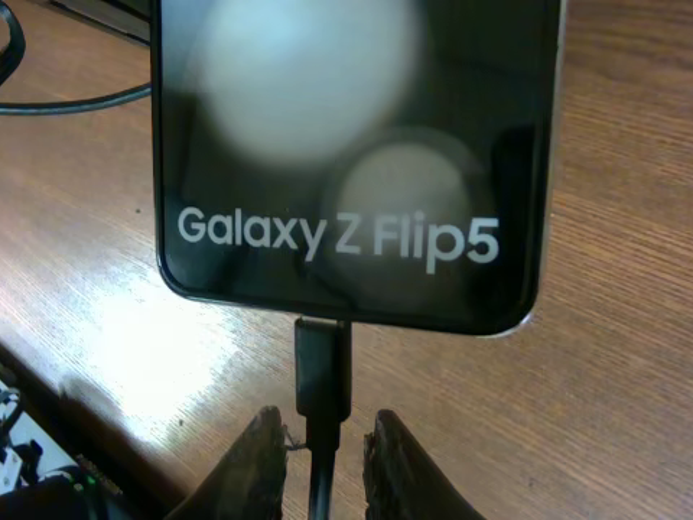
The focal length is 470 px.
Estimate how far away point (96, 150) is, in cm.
36.4
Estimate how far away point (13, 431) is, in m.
0.336
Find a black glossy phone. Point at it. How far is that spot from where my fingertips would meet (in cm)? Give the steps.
Where the fingertips would meet: pixel (329, 430), depth ≈ 9.5 cm
Black glossy phone: pixel (352, 113), depth ≈ 7.5 cm
Forward = object depth - fingertip depth = 7.5 - 9.5 = -2.0 cm
Right of the fingertips ≈ 0.4 cm
Down from the fingertips ≈ -5.8 cm
Total distance = √(forward² + right² + down²) = √((-2.0)² + 0.4² + (-5.8)²) = 6.1 cm
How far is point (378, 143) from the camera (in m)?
0.074
